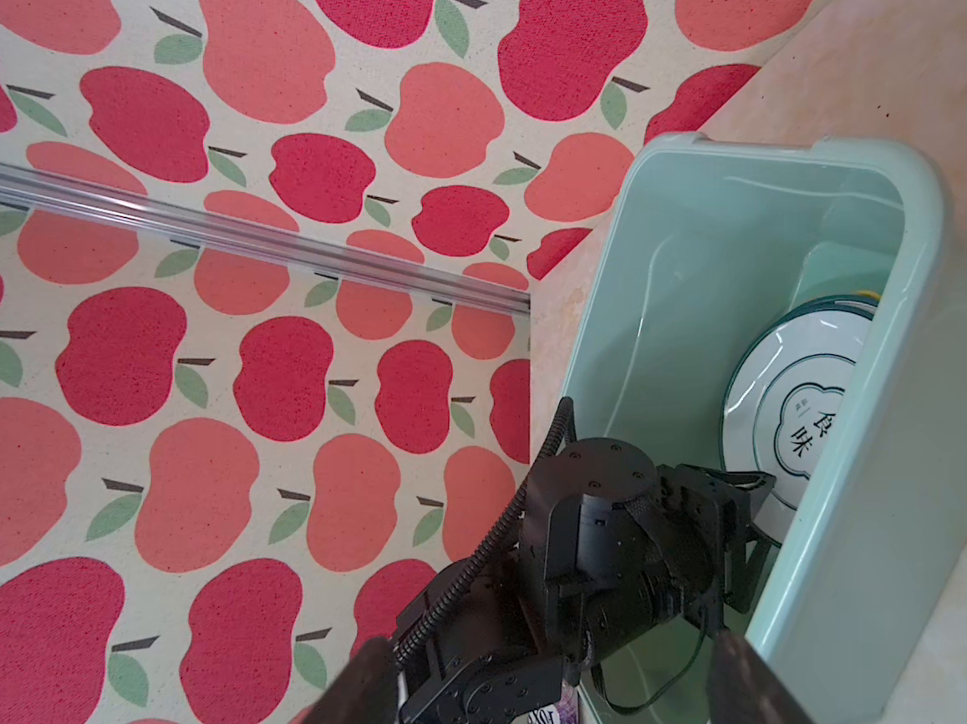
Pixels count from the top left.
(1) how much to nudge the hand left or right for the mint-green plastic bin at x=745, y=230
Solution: 16.8 cm to the right
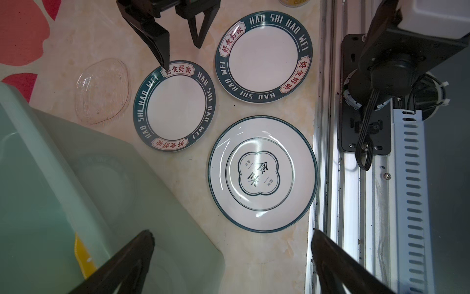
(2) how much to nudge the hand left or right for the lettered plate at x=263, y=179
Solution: 5.9 cm to the right
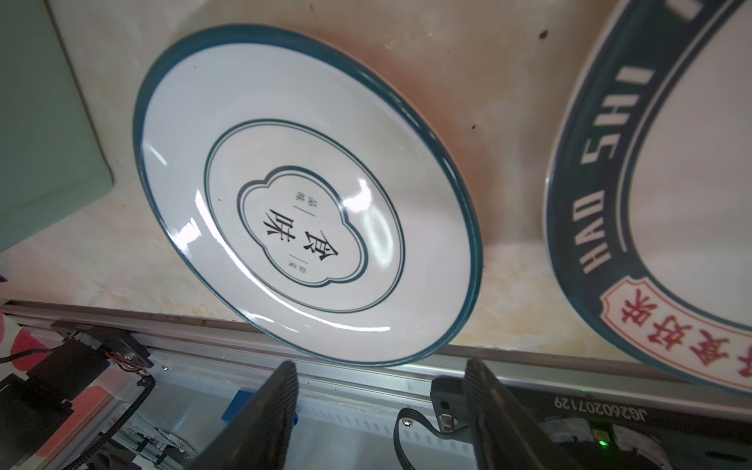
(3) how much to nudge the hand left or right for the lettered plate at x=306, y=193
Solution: 3.5 cm to the left
